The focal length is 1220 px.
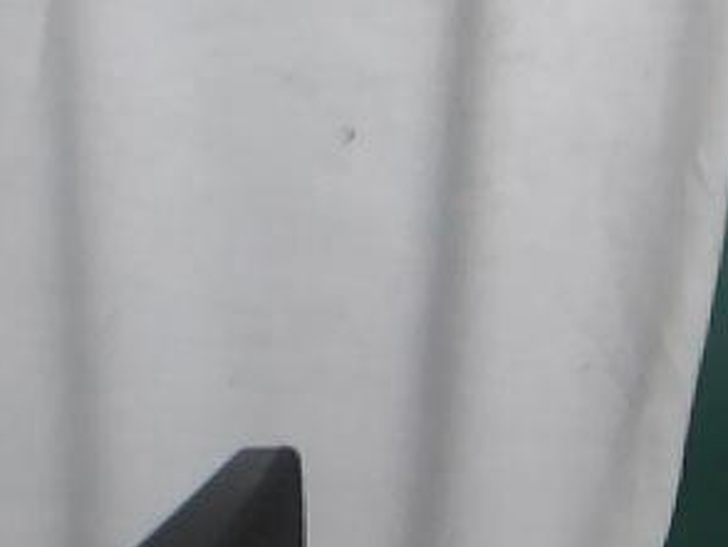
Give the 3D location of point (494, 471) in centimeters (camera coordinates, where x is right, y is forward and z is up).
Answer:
(2.4, 22.3, -3.6)

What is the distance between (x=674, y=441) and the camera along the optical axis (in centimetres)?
22.3

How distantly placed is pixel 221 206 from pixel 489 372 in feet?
0.200

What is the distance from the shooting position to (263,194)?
0.779ft

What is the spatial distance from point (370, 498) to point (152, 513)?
43mm

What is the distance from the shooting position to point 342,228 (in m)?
0.231

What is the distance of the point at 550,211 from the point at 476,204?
14 mm

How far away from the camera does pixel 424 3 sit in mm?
232

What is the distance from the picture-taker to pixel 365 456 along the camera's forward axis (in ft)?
0.736

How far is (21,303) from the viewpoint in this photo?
0.821ft

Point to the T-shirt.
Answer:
(167, 50)

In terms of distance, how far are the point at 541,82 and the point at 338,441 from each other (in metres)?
0.076

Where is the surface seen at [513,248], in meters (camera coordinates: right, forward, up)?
(0.028, 0.225, 0.005)

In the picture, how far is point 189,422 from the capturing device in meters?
0.236

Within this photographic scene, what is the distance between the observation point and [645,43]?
0.226 metres
